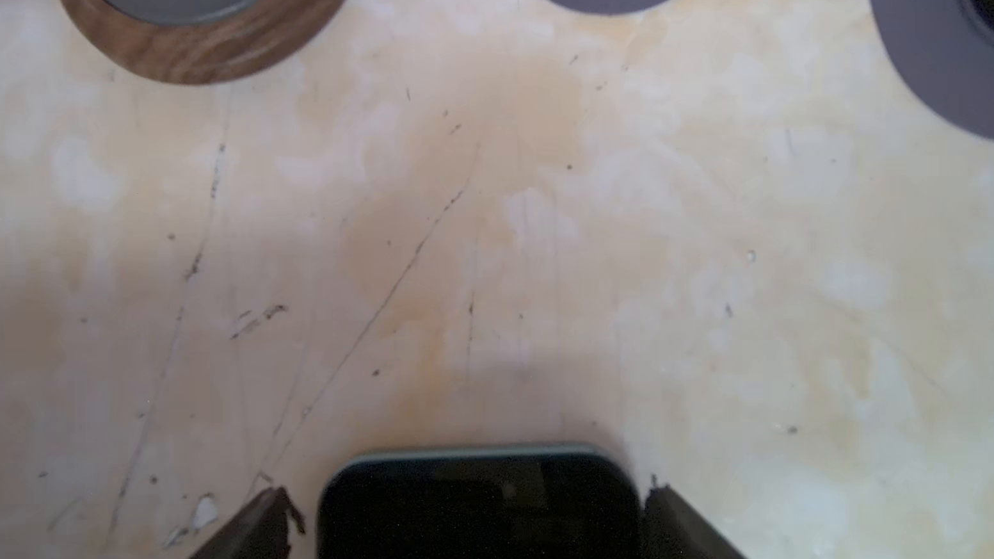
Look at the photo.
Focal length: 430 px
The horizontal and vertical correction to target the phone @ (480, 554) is 0.4 cm right and 1.1 cm down.
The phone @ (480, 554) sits 9.8 cm from the camera.
